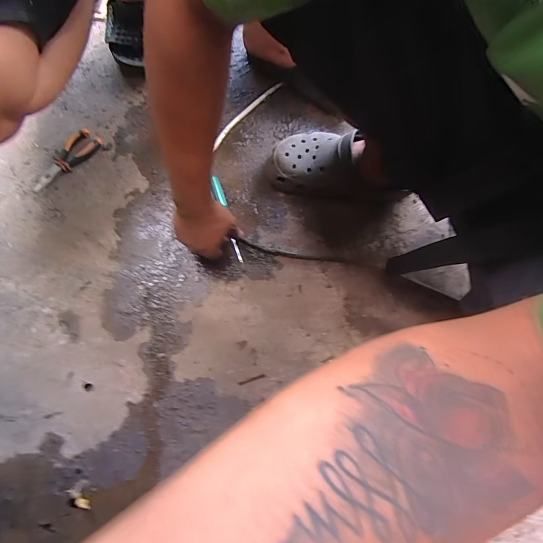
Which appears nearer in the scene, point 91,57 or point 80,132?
point 80,132

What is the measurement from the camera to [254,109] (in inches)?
26.51

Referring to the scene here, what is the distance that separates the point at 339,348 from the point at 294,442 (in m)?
0.451

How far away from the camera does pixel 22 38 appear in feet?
1.304

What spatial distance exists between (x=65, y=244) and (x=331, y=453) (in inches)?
23.68

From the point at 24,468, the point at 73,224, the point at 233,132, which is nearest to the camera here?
the point at 24,468

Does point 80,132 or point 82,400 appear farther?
point 80,132

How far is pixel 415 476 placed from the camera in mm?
115

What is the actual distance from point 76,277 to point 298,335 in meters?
0.393

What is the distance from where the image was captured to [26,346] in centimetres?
50.3

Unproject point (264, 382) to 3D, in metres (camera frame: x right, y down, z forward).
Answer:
(-0.013, 0.175, 0.524)

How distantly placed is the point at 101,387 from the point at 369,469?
1.669ft

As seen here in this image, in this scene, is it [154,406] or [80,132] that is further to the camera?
[80,132]

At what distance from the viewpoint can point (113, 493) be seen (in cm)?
45.6

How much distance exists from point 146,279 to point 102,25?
60.9 centimetres

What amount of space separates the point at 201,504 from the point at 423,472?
7.4 centimetres

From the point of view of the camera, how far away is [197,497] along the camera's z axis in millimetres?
98

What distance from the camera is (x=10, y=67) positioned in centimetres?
40.3

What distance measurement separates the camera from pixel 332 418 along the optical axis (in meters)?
0.124

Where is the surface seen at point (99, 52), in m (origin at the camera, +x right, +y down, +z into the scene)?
(-0.374, -0.473, 0.695)

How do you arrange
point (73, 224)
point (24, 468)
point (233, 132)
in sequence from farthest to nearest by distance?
point (233, 132) → point (73, 224) → point (24, 468)

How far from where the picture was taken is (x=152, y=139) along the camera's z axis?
64.9 cm

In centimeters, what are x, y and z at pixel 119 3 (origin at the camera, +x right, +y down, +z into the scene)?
(-29.5, -51.9, 62.7)
